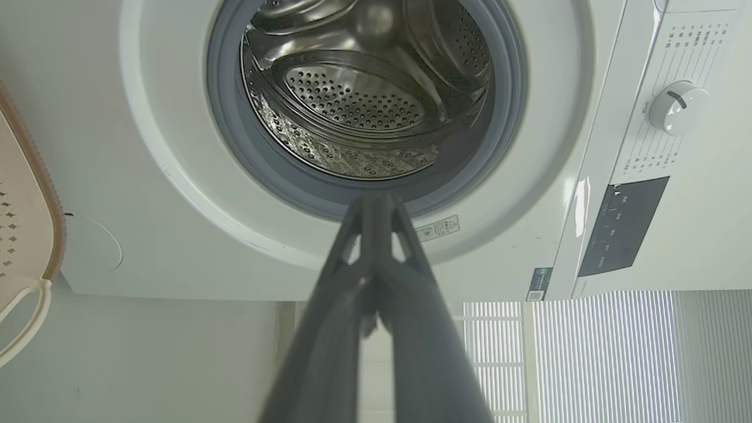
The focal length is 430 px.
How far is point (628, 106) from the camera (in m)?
0.45
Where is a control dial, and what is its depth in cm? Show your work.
Location: (678, 105)
Opposite edges: (664, 131), (691, 84)
Apparent span = √((691 - 664)² + (131 - 84)²) = 54 px
Real span ≈ 5.5 cm
Distance from the camera = focal length × real span / apparent span = 430 × 5.5 / 54 = 43.8 cm
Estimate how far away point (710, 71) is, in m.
0.44
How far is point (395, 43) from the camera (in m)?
0.78
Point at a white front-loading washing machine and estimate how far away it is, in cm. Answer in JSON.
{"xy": [173, 51], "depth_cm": 43.6}
